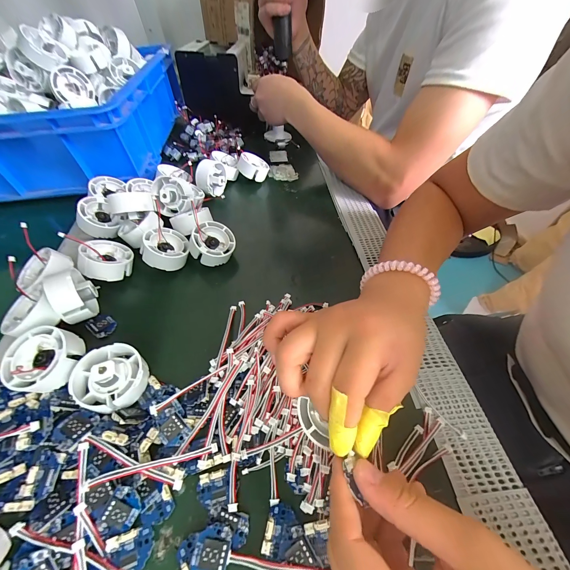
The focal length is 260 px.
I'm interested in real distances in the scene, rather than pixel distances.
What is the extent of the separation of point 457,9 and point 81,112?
19.39 inches

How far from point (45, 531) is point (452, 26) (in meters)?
0.63

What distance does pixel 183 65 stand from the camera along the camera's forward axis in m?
0.53

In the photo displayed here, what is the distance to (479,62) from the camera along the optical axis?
1.063 feet

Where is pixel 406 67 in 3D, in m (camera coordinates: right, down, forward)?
(0.208, -0.371, 0.450)

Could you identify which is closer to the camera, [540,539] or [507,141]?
[540,539]

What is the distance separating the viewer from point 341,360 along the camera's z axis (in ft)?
0.49

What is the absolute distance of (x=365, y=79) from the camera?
631mm

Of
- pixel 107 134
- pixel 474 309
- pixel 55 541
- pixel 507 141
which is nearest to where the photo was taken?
pixel 55 541

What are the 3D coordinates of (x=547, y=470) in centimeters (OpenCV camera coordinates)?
(24.2, 17.0, 24.2)

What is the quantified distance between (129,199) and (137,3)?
28.26 inches

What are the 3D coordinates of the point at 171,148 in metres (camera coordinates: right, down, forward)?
(-0.221, -0.265, 0.510)

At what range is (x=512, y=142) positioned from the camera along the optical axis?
214 millimetres

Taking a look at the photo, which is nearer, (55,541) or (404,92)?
(55,541)

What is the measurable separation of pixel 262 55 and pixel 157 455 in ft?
3.53

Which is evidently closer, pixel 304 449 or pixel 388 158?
pixel 304 449

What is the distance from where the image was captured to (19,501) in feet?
0.61

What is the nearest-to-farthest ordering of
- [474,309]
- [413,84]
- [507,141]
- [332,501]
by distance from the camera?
[332,501] < [507,141] < [413,84] < [474,309]

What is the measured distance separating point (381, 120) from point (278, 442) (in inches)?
24.54

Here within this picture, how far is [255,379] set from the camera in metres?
0.24

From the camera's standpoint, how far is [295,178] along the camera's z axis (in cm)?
49.0

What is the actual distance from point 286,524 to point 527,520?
167 mm

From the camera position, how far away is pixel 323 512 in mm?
185
